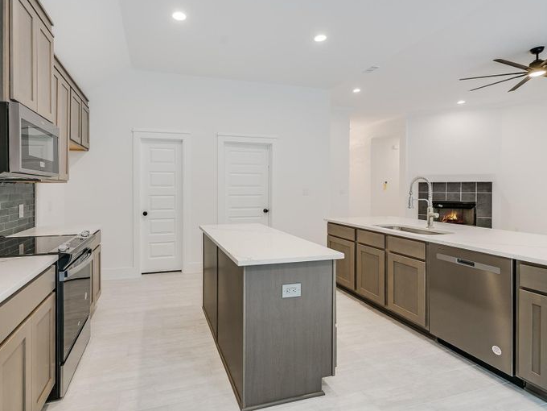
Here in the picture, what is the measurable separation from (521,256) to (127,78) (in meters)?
4.60

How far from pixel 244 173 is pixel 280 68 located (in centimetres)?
161

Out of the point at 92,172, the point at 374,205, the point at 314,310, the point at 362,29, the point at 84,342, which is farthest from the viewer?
the point at 374,205

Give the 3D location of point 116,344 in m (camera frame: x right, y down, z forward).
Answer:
(-1.25, 1.10, 2.48)

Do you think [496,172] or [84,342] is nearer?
[84,342]

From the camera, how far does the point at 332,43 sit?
11.5 feet

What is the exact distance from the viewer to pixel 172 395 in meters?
1.92

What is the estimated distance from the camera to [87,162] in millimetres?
4047

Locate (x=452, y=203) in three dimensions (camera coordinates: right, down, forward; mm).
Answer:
(3615, -56, 6550)

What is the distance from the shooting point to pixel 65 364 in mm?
1861

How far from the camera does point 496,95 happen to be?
5.49 meters

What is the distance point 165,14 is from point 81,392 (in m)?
3.08

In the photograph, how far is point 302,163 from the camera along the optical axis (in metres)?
5.17

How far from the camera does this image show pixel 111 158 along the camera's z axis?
414cm

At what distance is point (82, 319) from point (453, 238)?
9.18ft

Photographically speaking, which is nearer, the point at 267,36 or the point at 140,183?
the point at 267,36

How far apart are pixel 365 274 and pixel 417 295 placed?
0.67 m

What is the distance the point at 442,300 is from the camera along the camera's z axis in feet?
8.11

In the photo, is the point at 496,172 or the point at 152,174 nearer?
the point at 152,174

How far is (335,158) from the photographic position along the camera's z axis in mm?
6299

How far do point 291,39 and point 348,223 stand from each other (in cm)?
212

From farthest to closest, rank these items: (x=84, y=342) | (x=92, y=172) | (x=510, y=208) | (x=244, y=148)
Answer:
(x=510, y=208) > (x=244, y=148) > (x=92, y=172) > (x=84, y=342)

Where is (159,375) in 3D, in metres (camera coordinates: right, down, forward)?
(-0.76, 1.13, 2.11)
